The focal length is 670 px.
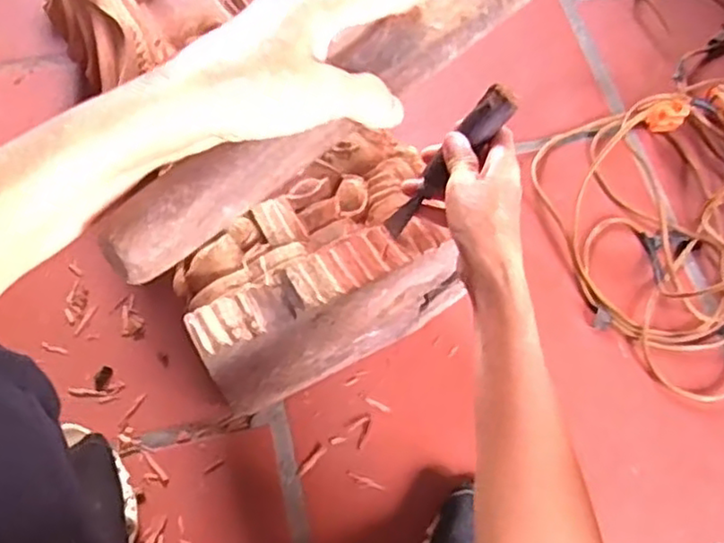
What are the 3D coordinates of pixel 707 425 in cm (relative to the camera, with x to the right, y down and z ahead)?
(36.6, 16.3, 71.4)

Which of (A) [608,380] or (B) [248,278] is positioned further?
(A) [608,380]

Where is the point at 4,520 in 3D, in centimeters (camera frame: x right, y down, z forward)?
(-17.5, 12.2, 33.1)

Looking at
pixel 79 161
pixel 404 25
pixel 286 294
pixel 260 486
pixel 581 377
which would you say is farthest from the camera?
pixel 581 377

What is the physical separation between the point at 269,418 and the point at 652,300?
1.479ft

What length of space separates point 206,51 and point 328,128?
0.229 feet

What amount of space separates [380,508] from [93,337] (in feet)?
1.177

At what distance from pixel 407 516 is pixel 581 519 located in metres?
0.329

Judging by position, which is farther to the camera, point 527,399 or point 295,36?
point 527,399

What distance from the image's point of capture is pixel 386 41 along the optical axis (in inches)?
14.18

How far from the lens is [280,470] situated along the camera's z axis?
2.273 feet

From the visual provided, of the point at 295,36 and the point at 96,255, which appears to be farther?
the point at 96,255

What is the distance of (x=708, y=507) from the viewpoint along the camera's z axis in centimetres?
68.7

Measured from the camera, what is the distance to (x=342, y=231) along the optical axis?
0.567 metres

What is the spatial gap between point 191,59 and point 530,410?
0.881 feet

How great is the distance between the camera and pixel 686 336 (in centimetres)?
75.8

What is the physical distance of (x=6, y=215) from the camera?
262 mm

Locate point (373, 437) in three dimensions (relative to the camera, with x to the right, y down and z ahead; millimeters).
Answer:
(12, 173, 703)

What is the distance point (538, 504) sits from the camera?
0.373 m

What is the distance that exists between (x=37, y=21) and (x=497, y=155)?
28.52 inches

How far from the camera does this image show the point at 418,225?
1.843 ft

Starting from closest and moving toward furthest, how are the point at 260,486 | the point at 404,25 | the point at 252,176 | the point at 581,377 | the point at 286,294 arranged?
the point at 252,176, the point at 404,25, the point at 286,294, the point at 260,486, the point at 581,377

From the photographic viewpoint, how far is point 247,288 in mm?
548
